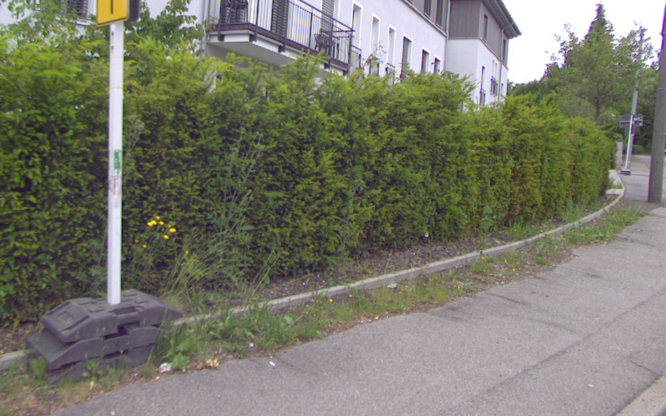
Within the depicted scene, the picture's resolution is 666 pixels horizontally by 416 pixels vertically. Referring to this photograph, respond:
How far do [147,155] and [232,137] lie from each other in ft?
2.78

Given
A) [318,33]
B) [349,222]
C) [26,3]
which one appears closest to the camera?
[349,222]

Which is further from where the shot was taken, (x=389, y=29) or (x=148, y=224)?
(x=389, y=29)

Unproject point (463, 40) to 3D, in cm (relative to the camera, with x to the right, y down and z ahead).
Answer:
(742, -929, 3523)

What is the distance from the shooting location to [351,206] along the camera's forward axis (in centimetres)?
602

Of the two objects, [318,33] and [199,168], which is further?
[318,33]

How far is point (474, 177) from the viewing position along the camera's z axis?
8.22m

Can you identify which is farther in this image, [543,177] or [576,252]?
[543,177]

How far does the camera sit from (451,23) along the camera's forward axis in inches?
1396

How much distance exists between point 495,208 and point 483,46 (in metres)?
29.2

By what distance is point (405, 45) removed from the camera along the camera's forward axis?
24372mm

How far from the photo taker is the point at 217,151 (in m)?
4.93

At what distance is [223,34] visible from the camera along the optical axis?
11637 millimetres

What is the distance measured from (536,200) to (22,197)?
26.4 feet

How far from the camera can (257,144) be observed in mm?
5012

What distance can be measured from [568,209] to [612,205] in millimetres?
2705

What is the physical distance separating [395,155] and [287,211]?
62.0 inches

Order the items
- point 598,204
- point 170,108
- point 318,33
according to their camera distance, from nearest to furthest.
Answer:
point 170,108
point 598,204
point 318,33

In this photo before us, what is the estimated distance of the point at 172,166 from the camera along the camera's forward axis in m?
4.85

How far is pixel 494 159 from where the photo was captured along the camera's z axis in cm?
881

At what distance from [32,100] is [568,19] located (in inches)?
656

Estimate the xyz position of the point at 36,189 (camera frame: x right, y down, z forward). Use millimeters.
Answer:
(-2011, -112, 3875)

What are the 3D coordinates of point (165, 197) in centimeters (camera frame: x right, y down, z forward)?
(-131, -7, 461)
